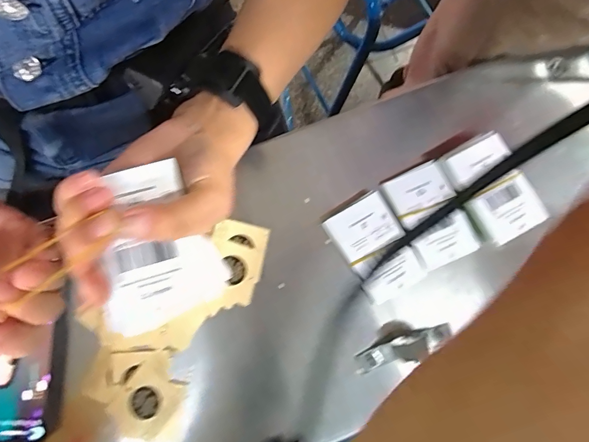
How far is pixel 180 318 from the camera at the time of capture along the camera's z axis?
0.965 ft

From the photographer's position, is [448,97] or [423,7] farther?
[423,7]

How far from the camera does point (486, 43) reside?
0.361 metres

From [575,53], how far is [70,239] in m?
0.427

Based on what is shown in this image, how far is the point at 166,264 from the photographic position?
18.5 centimetres

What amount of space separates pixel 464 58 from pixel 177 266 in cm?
35.6

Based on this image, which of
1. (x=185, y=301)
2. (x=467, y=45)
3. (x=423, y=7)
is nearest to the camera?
(x=185, y=301)

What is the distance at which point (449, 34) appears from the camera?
0.405m

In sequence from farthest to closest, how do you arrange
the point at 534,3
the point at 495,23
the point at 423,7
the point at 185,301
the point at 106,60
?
the point at 423,7 → the point at 495,23 → the point at 534,3 → the point at 106,60 → the point at 185,301

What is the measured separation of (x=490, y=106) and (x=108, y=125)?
34.5 centimetres

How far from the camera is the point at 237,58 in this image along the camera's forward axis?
242 mm

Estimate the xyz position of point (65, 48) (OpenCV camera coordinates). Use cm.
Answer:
(-15.3, -11.5, 22.4)

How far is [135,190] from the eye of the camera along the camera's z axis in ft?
0.620

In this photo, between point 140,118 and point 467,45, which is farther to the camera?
point 467,45

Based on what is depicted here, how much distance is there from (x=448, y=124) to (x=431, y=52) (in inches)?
4.66

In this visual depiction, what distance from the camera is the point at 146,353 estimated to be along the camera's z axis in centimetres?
28.9

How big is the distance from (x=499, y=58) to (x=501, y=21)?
0.032 meters

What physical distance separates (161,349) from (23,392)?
10.4 cm

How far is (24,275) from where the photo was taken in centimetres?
17.0

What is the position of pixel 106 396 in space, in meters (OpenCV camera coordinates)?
(-0.147, 0.134, 0.287)

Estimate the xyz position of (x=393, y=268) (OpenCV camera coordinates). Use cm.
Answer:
(7.6, 3.5, 31.5)

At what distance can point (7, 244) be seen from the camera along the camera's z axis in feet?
0.667

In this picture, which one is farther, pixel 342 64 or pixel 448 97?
pixel 342 64
